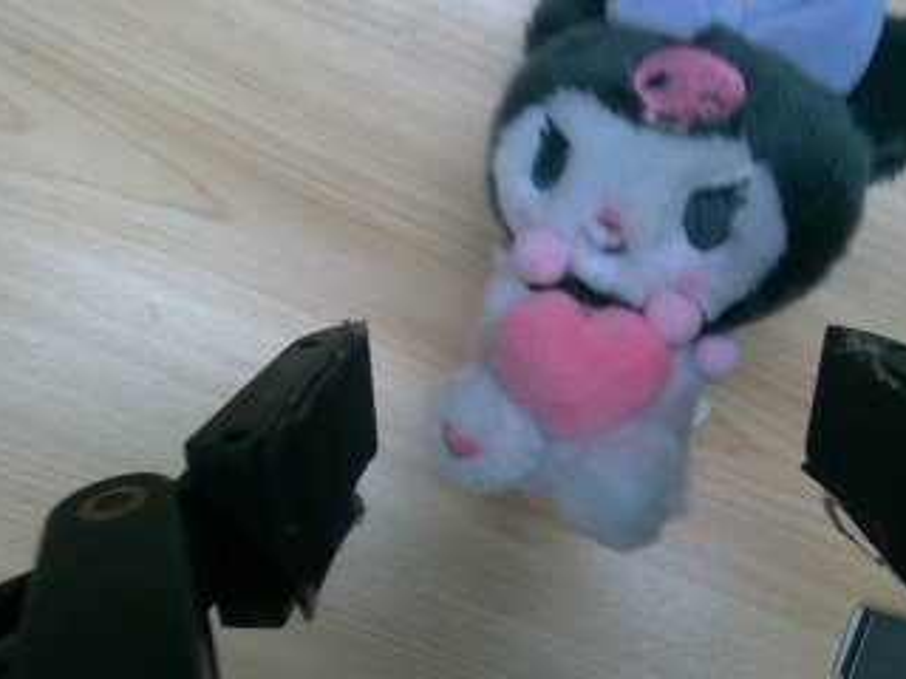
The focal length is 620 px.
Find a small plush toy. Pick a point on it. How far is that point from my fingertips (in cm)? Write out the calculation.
Where the fingertips would meet: at (588, 375), depth ≈ 11.2 cm
Small plush toy: at (706, 120), depth ≈ 10.3 cm
Ahead = object depth − fingertip depth = 10.3 − 11.2 = -0.9 cm
Right of the fingertips ≈ 1.9 cm
Down from the fingertips ≈ -4.3 cm
Distance = √(ahead² + right² + down²) = √((-0.9)² + 1.9² + (-4.3)²) = 4.8 cm
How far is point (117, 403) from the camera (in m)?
0.149
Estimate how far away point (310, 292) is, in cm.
14.9
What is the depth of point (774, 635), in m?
0.168
